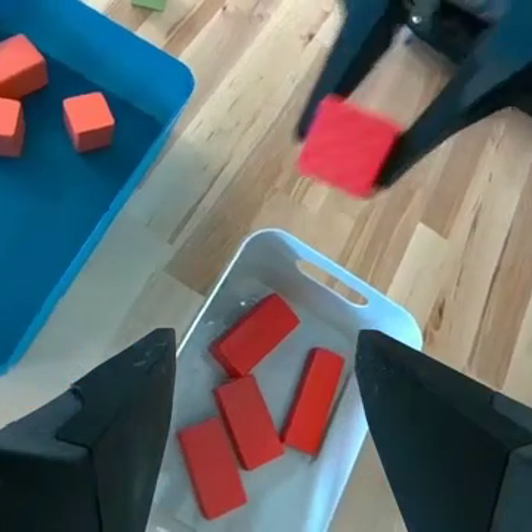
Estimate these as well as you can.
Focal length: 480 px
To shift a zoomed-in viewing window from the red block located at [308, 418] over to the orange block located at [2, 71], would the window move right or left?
left
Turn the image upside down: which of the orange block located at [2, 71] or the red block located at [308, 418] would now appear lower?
the orange block
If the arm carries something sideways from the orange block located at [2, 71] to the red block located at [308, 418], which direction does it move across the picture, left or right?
right
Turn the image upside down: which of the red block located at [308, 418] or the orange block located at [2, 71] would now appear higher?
the red block
